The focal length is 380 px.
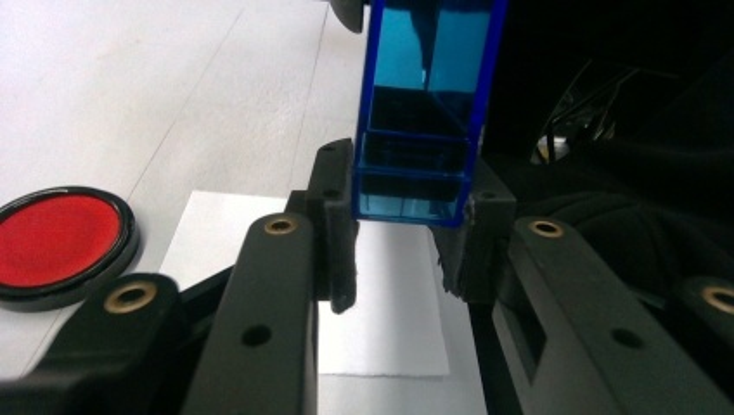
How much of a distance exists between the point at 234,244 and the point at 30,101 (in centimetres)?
19.9

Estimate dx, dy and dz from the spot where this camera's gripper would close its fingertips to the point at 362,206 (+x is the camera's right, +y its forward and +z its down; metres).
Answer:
(-0.006, -0.013, 0.004)

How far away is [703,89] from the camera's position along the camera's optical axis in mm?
310

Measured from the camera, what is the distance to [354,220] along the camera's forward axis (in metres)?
0.095

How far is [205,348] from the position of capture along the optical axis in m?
0.052

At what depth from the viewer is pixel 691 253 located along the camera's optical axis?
19.6 cm

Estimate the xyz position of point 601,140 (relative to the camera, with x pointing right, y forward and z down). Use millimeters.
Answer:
(217, 346, -62)

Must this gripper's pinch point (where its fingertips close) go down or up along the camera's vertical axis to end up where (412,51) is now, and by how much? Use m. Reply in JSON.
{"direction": "up", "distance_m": 0.031}

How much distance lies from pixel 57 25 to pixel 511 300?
17.37 inches

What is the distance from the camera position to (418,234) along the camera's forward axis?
9.29 inches

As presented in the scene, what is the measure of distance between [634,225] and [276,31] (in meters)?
0.361

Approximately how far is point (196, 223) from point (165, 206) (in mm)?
24

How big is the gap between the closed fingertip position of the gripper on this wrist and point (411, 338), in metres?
0.109

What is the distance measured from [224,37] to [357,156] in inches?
13.43

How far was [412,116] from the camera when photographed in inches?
3.60

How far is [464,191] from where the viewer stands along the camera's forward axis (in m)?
0.091

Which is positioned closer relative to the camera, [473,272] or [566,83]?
[473,272]

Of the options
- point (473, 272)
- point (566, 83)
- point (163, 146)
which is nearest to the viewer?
point (473, 272)

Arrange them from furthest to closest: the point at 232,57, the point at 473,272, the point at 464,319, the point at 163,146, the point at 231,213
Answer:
the point at 232,57
the point at 163,146
the point at 231,213
the point at 464,319
the point at 473,272

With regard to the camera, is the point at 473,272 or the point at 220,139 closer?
the point at 473,272

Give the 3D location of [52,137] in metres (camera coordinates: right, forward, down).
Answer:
(-0.207, 0.245, -0.046)

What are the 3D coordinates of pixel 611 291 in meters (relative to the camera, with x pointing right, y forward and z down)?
(0.041, 0.062, 0.014)

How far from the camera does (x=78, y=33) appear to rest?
333 millimetres

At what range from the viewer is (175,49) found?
339 mm

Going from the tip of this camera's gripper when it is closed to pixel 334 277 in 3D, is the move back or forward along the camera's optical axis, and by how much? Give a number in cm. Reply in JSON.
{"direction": "back", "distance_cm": 1.8}

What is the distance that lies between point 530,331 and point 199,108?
0.285 m

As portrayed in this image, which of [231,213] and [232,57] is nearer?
[231,213]
